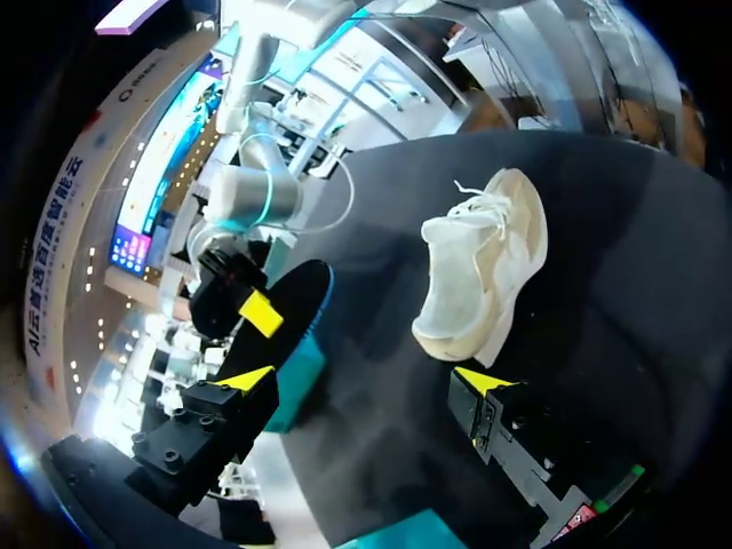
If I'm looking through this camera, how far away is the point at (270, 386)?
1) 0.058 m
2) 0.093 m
2) 0.093 m
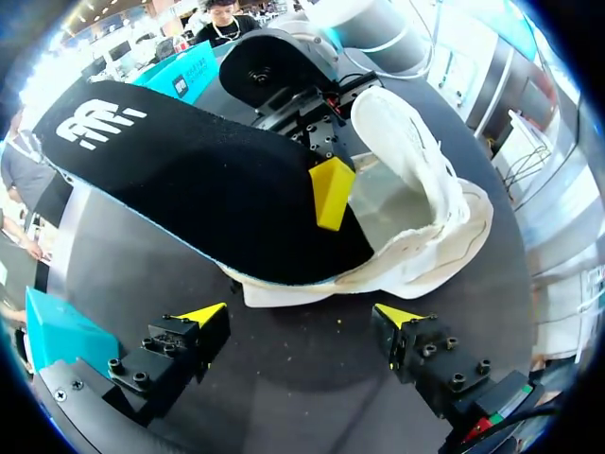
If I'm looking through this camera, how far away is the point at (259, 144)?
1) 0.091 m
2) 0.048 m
1) 0.091 m
